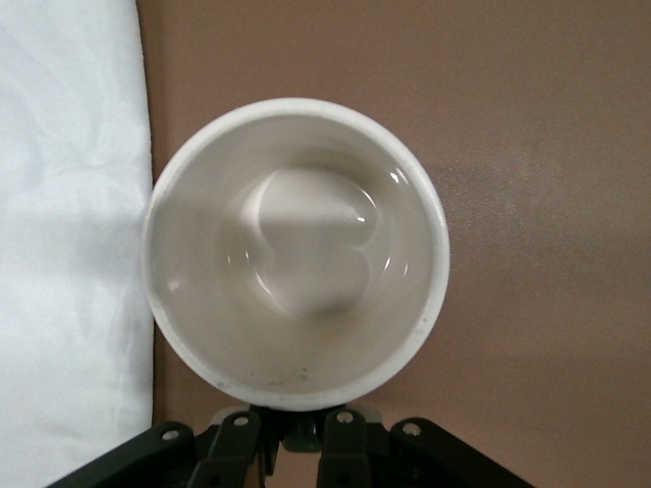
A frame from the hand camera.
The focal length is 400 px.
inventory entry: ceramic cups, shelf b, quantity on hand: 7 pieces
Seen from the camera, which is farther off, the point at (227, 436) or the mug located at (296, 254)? the mug located at (296, 254)
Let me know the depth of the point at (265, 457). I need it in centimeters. 12.3 centimetres
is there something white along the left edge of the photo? yes, there's a white cloth-like sheet along the left side.
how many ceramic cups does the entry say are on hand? the entry says 7 pieces are on hand.
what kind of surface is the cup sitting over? it's a plain brown surface.
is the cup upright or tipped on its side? it's upright, with its open top facing the camera.
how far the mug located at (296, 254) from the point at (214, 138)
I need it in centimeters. 8.3 centimetres
